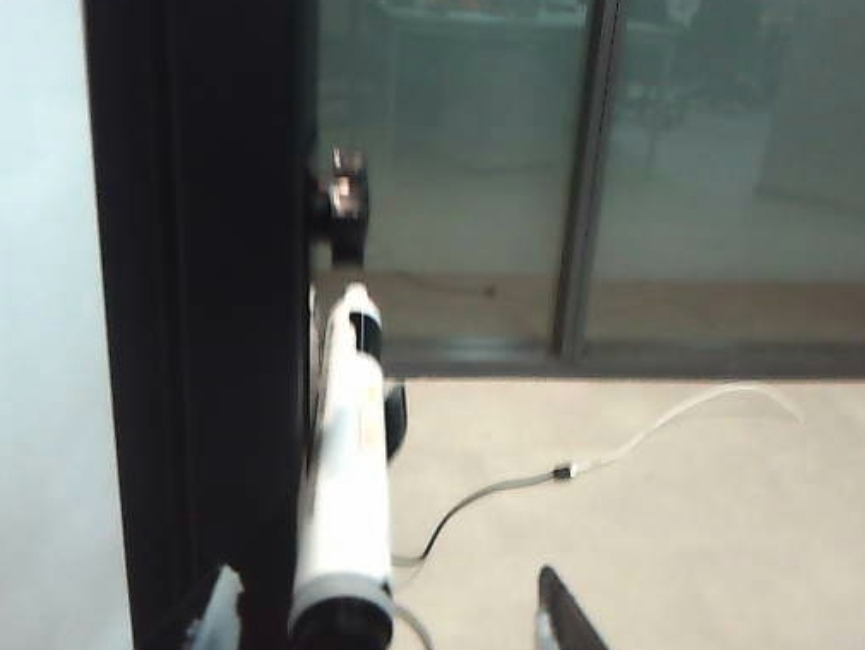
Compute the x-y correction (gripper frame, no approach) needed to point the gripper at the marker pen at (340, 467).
left by 0.6 inches, down by 0.9 inches
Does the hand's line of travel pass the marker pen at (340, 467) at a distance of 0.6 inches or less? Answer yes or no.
no
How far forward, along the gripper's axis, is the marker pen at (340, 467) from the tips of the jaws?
1.6 inches
